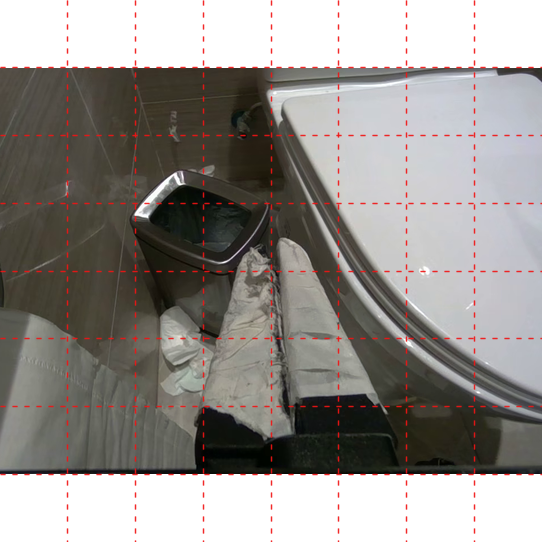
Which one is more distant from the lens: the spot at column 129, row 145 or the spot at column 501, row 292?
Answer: The spot at column 129, row 145 is further.
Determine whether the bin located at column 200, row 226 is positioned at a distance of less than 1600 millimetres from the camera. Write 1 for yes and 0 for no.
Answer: 1
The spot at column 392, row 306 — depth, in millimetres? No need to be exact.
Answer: Around 388 millimetres.
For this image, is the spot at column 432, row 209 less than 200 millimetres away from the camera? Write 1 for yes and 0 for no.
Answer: 0
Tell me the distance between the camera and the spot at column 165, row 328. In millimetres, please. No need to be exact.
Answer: Around 807 millimetres.
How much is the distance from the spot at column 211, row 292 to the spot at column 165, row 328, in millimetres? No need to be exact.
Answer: About 223 millimetres apart.
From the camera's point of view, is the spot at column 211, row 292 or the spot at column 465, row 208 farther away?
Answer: Probably the spot at column 211, row 292.
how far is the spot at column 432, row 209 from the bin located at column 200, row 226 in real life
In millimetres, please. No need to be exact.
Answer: Around 458 millimetres.
